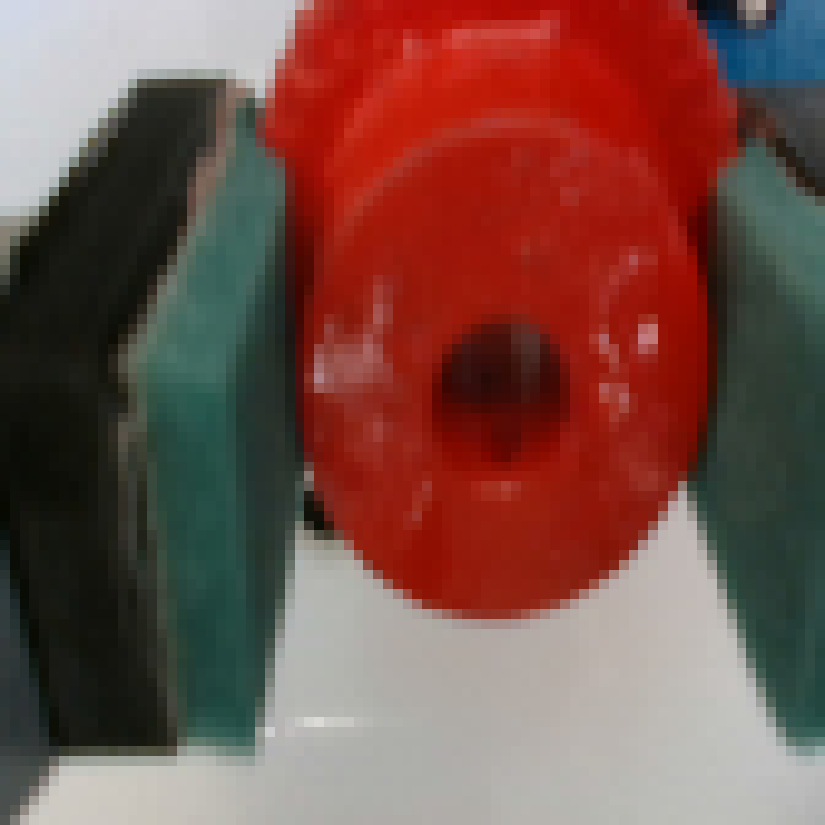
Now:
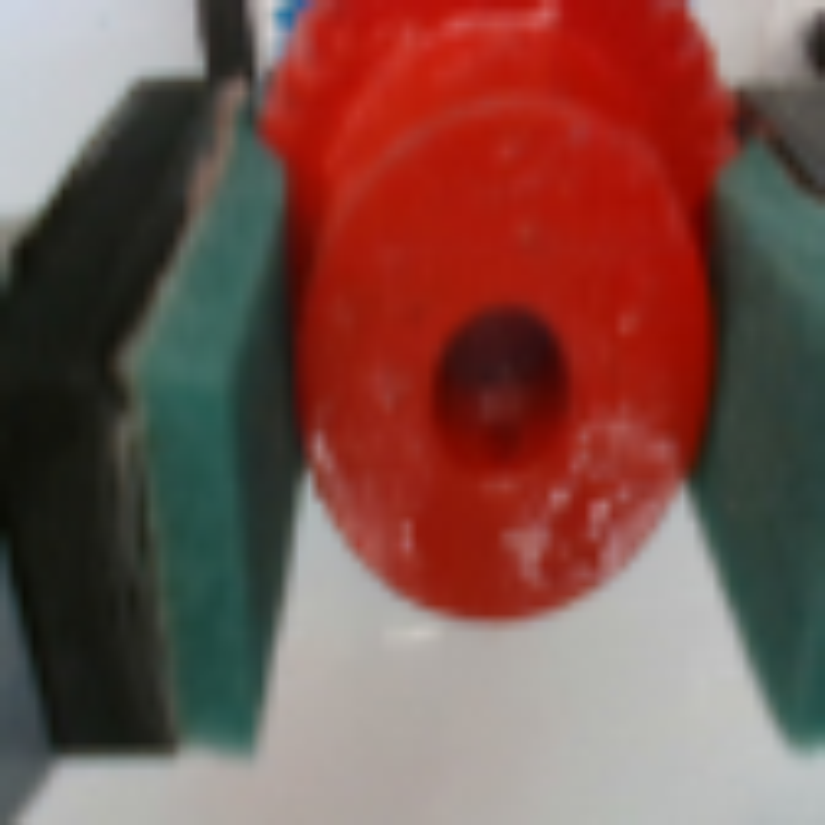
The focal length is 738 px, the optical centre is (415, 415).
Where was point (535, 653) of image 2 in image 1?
[593, 646]
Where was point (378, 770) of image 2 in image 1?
[457, 762]
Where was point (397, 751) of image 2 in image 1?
[474, 743]
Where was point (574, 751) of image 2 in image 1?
[627, 727]
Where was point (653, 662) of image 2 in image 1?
[692, 645]
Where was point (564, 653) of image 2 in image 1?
[618, 644]
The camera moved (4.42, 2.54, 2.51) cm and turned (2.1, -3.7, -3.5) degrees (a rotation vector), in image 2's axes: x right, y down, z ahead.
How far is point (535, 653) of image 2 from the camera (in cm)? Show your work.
Match in image 1: (593, 646)
Lens distortion: too large to triangulate
Estimated depth ≈ 27.3 cm
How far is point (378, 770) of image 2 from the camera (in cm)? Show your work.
Match in image 1: (457, 762)
Lens distortion: too large to triangulate
Estimated depth ≈ 28.3 cm
